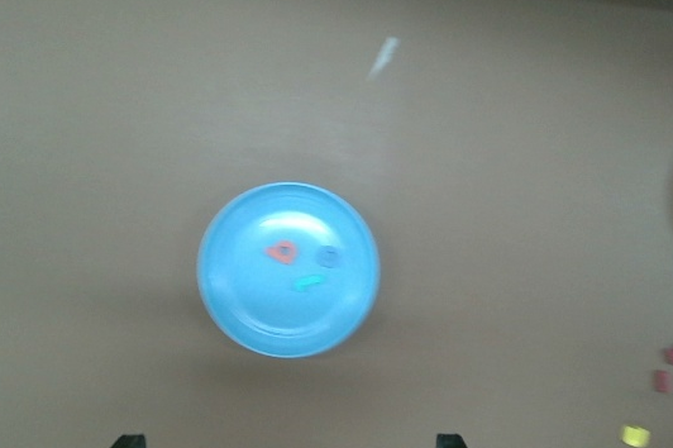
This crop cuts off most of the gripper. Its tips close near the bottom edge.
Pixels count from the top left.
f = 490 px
<question>Is the blue plate @ 287,267 sitting left or right of the fingertips?</question>
<answer>Left, no doubt.</answer>
<question>How much higher or lower than the tool line is the blue plate @ 287,267, as seen by the wrist camera?</question>
<answer>Move 1.8 centimetres up.</answer>
<question>What is the forward (approach-axis) distance from the jaw tips to the blue plate @ 287,267?</question>
<answer>Roughly 40.3 centimetres.</answer>
